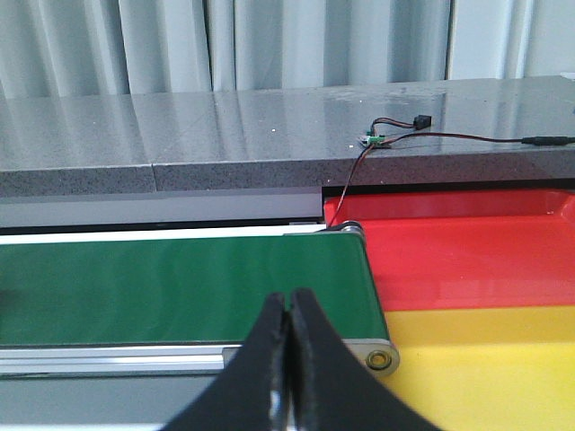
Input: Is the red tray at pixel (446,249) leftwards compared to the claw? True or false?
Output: False
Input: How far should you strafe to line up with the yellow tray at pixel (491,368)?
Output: Right: 157 mm
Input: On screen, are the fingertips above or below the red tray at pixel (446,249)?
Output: Below
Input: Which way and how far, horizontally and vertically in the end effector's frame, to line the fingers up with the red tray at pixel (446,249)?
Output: Right: 181 mm, down: 158 mm
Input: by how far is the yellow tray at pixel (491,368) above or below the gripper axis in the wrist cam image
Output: Down: 170 mm
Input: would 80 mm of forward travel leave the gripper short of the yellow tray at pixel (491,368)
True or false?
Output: True
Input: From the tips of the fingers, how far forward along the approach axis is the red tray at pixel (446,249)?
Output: 368 mm
